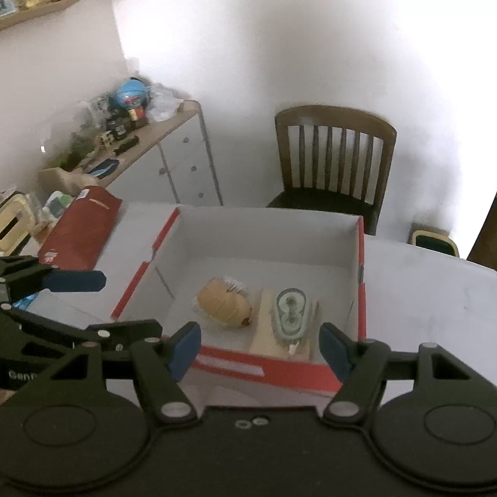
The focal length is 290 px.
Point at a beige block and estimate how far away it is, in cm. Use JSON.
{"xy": [263, 337], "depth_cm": 35.6}
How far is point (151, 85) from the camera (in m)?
1.019
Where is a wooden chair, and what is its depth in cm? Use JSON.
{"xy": [334, 161], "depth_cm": 106.1}
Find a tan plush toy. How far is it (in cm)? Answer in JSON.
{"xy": [223, 304], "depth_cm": 36.1}
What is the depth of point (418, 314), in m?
0.375
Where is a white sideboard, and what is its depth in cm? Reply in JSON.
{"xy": [176, 161], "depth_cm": 101.7}
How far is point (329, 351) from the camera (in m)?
0.114
